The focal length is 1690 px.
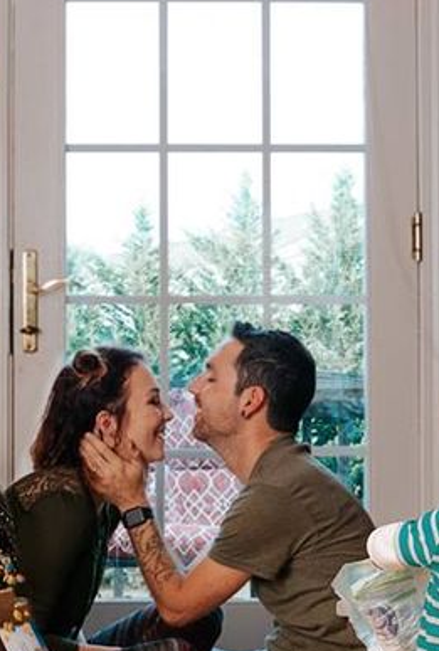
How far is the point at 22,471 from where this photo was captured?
3.97 meters

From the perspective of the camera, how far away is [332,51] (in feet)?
13.5

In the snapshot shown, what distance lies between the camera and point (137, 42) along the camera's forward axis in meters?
4.10

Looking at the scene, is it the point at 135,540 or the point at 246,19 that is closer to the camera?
the point at 135,540

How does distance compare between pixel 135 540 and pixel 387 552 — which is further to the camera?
pixel 135 540

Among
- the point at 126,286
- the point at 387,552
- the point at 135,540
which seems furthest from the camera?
the point at 126,286

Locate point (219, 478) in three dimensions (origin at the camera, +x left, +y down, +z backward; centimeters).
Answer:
(0, 36, -401)

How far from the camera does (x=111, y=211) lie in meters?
4.07

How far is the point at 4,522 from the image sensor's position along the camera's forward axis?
2.04 metres

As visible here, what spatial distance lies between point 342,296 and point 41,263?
725 mm

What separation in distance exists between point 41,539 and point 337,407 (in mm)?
967

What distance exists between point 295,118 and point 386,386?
0.68 meters

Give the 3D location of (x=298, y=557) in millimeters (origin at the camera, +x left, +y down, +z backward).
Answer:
(-163, 477, -3460)

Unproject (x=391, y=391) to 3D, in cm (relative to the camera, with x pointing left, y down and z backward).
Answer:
(-41, 16, -405)

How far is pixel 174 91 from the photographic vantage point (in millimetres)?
4103

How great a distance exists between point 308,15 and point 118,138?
54cm

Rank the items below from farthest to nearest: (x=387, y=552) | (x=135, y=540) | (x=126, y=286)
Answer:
1. (x=126, y=286)
2. (x=135, y=540)
3. (x=387, y=552)

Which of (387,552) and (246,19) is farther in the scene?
(246,19)

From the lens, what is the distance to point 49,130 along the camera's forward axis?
4.06 meters

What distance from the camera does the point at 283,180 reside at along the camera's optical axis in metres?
4.10

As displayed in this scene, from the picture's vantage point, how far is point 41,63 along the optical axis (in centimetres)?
406

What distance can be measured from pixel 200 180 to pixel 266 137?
0.62ft

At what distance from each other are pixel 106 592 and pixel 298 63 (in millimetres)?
1348
